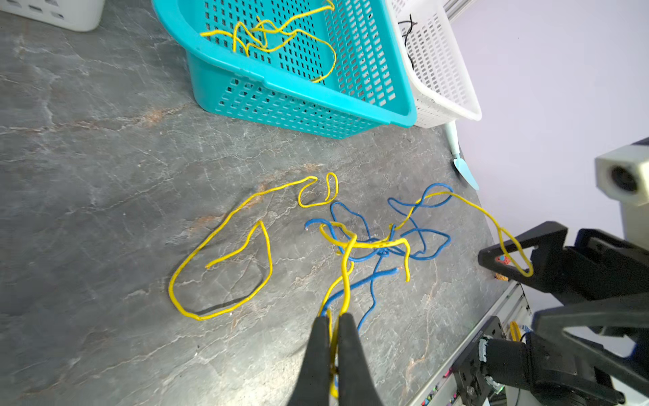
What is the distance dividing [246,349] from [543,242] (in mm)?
283

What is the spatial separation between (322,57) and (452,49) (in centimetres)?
32.1

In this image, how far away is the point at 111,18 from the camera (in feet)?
0.683

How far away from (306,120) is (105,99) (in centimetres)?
17.5

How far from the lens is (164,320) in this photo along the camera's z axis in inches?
6.77

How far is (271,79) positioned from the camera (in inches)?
6.34

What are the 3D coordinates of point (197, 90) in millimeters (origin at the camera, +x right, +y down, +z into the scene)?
(-117, -91, 203)

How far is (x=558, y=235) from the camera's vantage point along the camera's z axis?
209 millimetres

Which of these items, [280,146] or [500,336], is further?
[500,336]

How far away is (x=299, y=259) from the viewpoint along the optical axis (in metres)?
0.251

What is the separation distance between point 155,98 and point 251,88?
0.322ft

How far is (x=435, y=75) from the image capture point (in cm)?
51.9

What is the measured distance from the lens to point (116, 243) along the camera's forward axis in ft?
0.552

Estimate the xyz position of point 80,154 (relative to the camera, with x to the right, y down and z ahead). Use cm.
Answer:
(-18.5, -3.2, 17.0)

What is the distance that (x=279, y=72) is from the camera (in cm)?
16.6

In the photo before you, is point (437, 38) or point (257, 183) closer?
point (257, 183)

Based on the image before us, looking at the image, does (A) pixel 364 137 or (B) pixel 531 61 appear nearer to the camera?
(A) pixel 364 137

